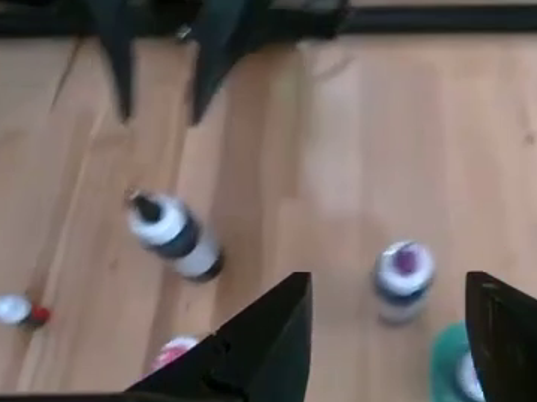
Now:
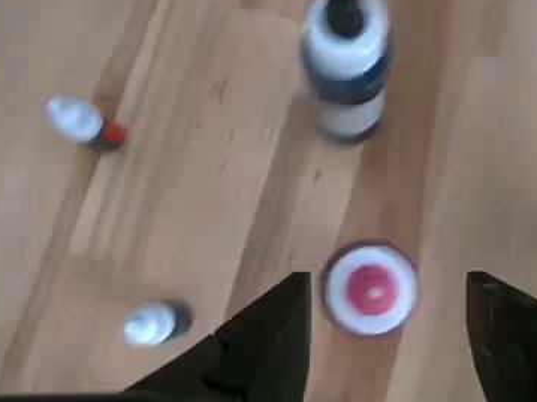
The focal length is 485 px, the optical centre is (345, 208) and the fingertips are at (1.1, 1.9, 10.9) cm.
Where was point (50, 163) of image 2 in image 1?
out of view
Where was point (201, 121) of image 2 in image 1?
[102, 289]
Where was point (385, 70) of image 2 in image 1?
[193, 231]
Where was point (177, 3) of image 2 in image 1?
[77, 220]
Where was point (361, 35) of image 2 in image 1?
[163, 217]
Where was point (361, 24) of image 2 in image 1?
[159, 212]
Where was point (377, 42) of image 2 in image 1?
[175, 218]
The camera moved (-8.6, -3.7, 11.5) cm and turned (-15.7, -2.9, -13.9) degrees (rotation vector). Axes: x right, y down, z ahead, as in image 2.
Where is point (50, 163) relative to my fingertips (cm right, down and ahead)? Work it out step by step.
In image 1: out of view, so can't triangulate
Depth ≈ 25.4 cm
Right of the camera ≈ -15.7 cm
Down from the camera ≈ -2.4 cm
From the fingertips = (right, down, depth) - fingertips = (-15.7, -2.4, 25.4) - (1.1, 1.9, 10.9) = (-16.8, -4.3, 14.5) cm
Would the fingertips close on that exact spot? no
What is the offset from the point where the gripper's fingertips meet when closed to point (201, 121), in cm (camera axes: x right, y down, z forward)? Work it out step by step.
In image 1: (102, 289)
Lens distortion: small
Corrected for the turn = (102, 289) rotated by (15.7, 2.9, 13.9) degrees = (134, 99)
Disparity in x = 134 - 201 = -67 px
Pixels from centre = 134 - 345 = -211 px
Depth = (focal length · move right - pixels from centre · move ahead) / disparity = (485 · (-8.6) - (-211) · 11.5) / (-67) = (-4171 - (-2426.5)) / (-67) = -1744.5 / (-67) = 26.0 cm
Right of the camera = (x - centre x) · depth / focal length = (201 - 345) · 26.0 / 485 = -7.7 cm
Down from the camera = (y - centre y) · depth / focal length = (121 - 208) · 26.0 / 485 = -4.7 cm
From the fingertips = (right, down, depth) - fingertips = (-7.7, -4.7, 26.0) - (1.1, 1.9, 10.9) = (-8.8, -6.6, 15.1) cm
Would the fingertips close on that exact spot? no
